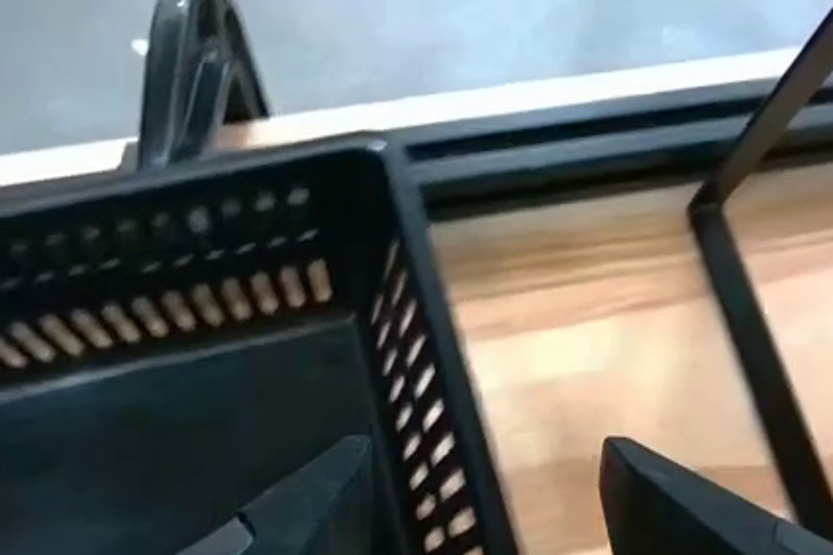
[request] Is the black basket at column 102, row 346 located at the right of the gripper, in this picture? Return a boolean.
[reply] False
[request] Along the approach vector, what's the offset from the TCP to the black basket at column 102, row 346 in centimetres?
[reply] 5.7
[request] Please tell me how far I should go up or down in the gripper's own frame to center on the black basket at column 102, row 346. Report lengths in centimetres.
[reply] up by 0.3
